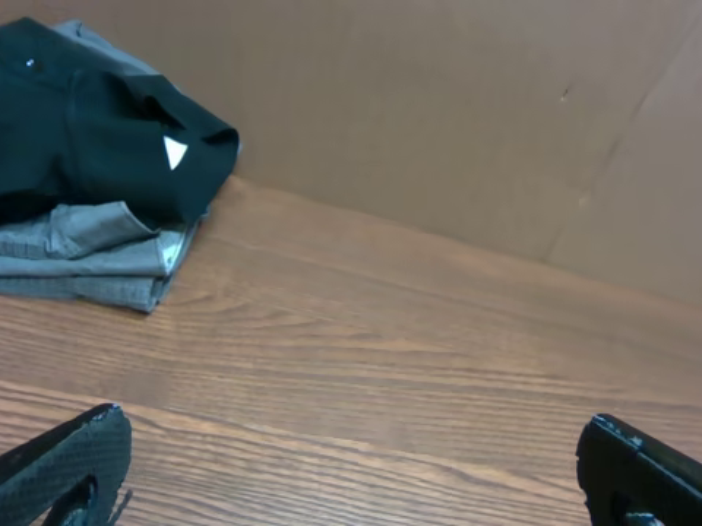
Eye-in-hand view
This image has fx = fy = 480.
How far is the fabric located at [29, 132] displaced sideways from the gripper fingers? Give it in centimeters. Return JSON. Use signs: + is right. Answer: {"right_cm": -22.7}
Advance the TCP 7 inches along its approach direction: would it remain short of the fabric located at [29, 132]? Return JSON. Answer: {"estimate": true}
